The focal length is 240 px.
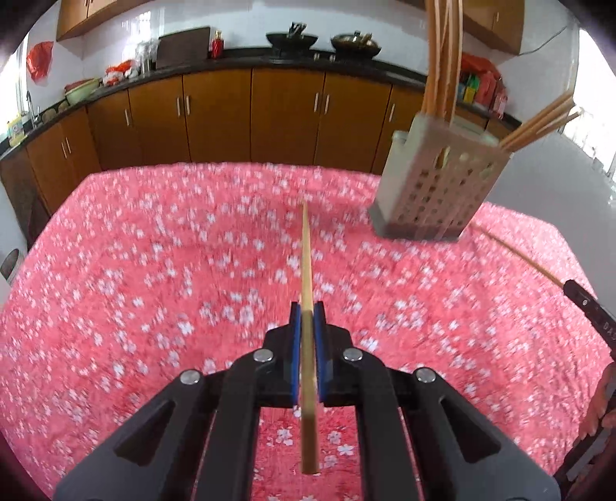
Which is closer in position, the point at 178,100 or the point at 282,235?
the point at 282,235

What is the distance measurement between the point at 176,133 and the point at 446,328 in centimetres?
148.6

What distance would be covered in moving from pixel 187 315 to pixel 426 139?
245 mm

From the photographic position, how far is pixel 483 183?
20.0cm

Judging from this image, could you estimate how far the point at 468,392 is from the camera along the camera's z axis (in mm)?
140

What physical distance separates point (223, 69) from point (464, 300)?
4.354 ft

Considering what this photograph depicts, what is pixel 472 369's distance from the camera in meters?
0.155

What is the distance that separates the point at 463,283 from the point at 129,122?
1.669 metres

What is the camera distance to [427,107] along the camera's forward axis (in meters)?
0.145

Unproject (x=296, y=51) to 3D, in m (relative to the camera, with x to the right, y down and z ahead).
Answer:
(-0.064, -1.173, 1.021)

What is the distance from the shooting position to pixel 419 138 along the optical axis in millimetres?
168

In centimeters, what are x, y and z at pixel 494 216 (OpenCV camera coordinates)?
(36.4, -6.9, 35.1)

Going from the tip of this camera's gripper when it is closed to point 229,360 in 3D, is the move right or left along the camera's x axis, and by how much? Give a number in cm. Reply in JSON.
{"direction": "left", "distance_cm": 5.5}

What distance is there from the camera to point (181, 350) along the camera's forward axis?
0.148 meters

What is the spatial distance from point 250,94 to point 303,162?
530 mm

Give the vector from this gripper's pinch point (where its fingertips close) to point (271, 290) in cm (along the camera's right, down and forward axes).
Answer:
(-3.0, -0.2, 6.6)

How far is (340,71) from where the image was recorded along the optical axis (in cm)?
95.4

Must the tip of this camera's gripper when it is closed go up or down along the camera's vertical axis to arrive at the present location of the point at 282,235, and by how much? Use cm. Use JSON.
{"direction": "up", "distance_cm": 5.1}

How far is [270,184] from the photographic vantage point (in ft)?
0.991

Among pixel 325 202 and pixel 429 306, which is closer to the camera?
pixel 429 306

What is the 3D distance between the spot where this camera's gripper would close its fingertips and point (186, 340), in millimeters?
100

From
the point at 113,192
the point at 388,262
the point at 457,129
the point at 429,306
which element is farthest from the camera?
the point at 113,192

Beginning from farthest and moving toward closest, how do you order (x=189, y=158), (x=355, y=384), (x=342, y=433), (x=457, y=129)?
(x=189, y=158)
(x=457, y=129)
(x=342, y=433)
(x=355, y=384)

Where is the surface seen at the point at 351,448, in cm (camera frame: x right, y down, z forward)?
(3.0, 13.1, 11.5)

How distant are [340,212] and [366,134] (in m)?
1.199

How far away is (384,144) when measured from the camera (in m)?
1.293

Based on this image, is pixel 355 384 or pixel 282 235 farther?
pixel 282 235
